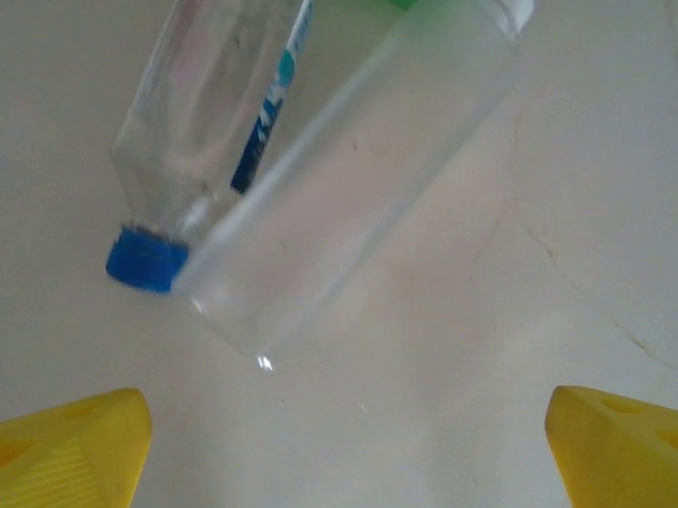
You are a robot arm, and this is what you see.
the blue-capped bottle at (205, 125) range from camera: 17 cm
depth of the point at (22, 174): 21 cm
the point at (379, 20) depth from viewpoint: 22 cm
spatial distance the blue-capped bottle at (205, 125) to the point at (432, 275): 13 cm
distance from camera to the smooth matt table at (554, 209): 23 cm
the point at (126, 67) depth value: 21 cm
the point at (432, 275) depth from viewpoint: 23 cm
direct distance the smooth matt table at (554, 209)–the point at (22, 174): 28 cm
